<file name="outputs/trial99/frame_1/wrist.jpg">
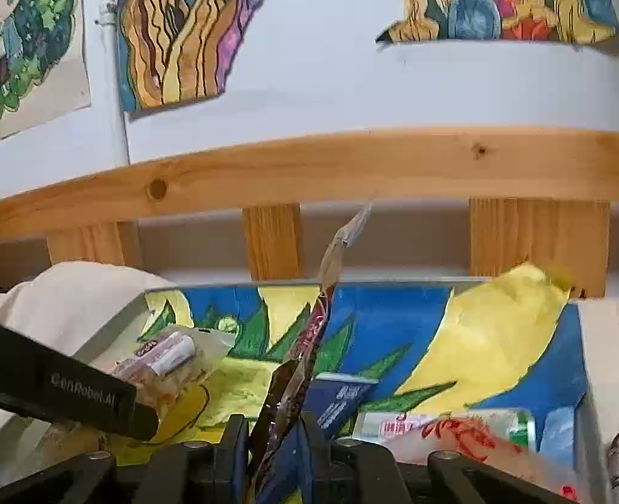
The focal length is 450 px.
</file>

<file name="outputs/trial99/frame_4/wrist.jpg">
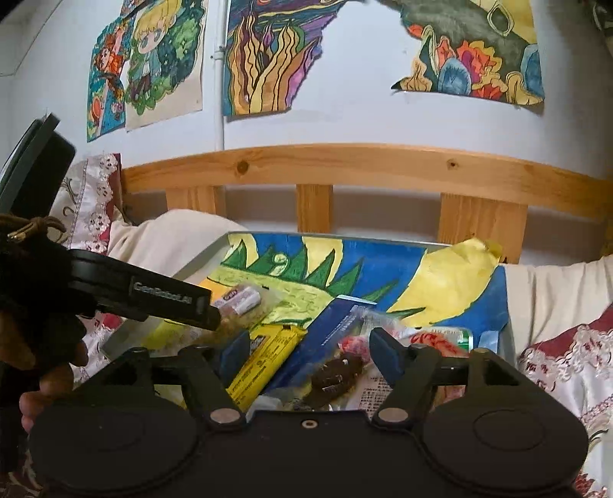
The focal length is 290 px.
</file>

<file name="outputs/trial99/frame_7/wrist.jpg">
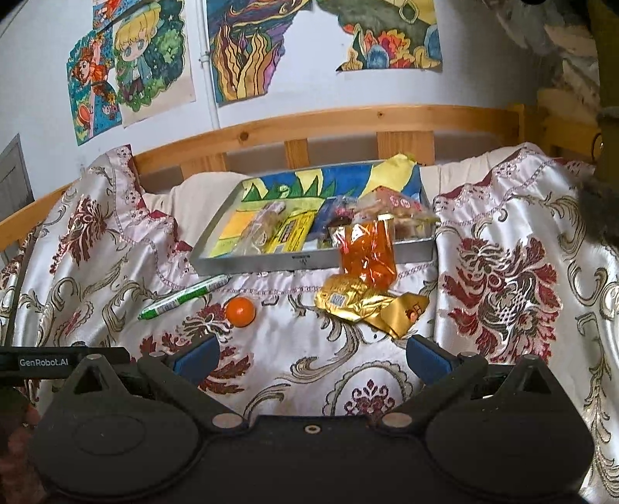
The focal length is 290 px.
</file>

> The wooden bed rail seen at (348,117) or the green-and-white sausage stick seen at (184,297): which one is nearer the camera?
The green-and-white sausage stick
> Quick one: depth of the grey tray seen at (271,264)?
39 cm
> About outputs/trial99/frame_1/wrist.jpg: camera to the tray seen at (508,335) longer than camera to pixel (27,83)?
No
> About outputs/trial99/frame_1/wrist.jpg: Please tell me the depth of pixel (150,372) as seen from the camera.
23 cm
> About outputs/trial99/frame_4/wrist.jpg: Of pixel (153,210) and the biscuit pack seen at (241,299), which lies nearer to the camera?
The biscuit pack seen at (241,299)
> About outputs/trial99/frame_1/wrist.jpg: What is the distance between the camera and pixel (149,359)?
24 cm
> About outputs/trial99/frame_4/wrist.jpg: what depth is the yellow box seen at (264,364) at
21 cm
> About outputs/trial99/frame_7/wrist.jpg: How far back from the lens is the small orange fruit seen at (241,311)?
31 cm
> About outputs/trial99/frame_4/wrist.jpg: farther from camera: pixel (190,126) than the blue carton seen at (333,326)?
Yes
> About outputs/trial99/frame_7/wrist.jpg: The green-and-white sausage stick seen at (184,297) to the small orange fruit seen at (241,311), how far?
11 cm
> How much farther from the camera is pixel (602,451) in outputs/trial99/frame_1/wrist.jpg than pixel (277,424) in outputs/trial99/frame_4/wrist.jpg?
9 cm
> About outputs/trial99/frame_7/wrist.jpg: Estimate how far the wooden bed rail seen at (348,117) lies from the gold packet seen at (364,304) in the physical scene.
41 cm
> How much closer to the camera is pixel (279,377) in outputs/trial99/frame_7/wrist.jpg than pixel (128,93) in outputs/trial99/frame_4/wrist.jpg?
25 cm
